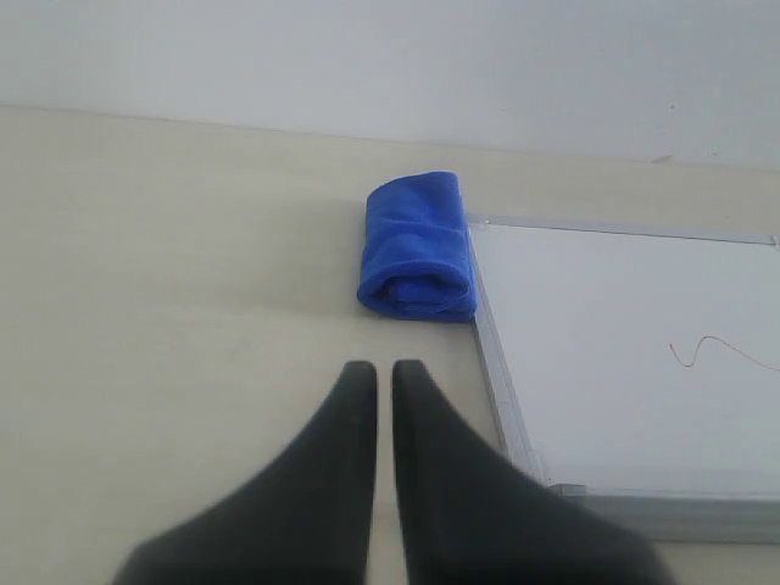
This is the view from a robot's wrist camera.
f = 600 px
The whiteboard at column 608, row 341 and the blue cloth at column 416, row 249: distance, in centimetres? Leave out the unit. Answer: 15.3
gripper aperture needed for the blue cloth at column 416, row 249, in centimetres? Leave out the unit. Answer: 7.7
